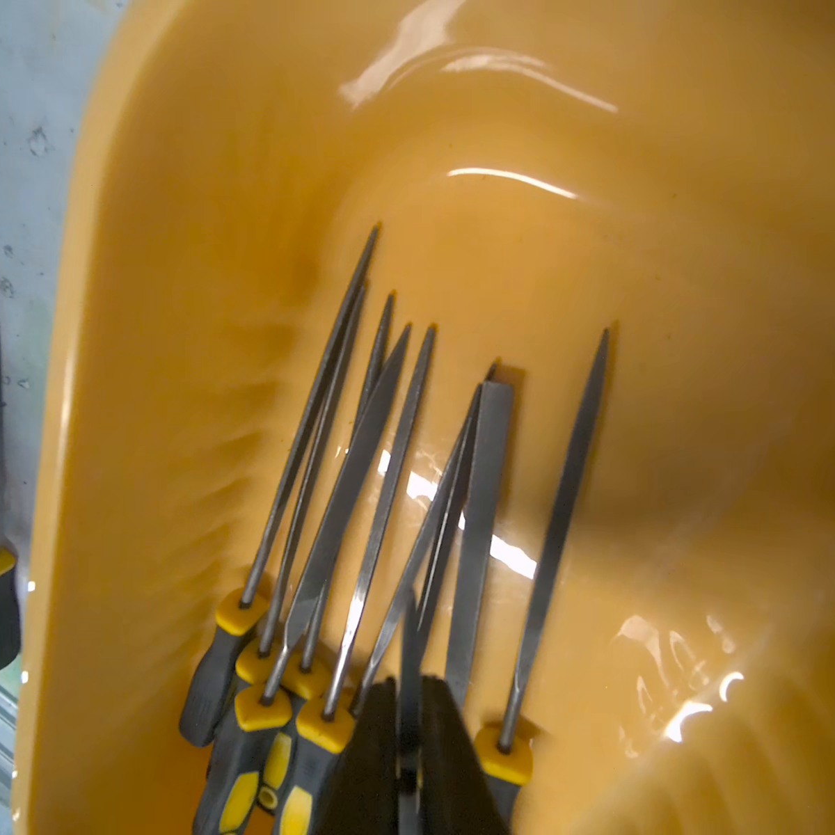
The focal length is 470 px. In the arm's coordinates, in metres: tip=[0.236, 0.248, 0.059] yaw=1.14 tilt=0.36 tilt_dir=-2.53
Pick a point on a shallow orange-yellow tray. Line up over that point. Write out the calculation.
Shallow orange-yellow tray: pixel (763, 181)
Where the gripper would land: (446, 579)
Offset right in the image ≈ 0.059 m
Offset up in the image ≈ 0.093 m
Image right, in the arm's axes = (cos(yaw), sin(yaw)) = (cos(1.14), sin(1.14)) = (0.418, 0.909)
Image up, in the arm's axes = (-sin(yaw), cos(yaw)) = (-0.909, 0.418)
Move = offset right × image right + offset up × image up = 0.059 × (0.418, 0.909) + 0.093 × (-0.909, 0.418) = (-0.060, 0.093) m
Goal = tip + move = (0.236, 0.248) + (-0.060, 0.093) = (0.176, 0.341) m
Distance to move = √((-0.060)² + 0.093²) = 0.111 m
Lined up to begin with (within 0.02 m)? 0.111 ≥ 0.02, so no
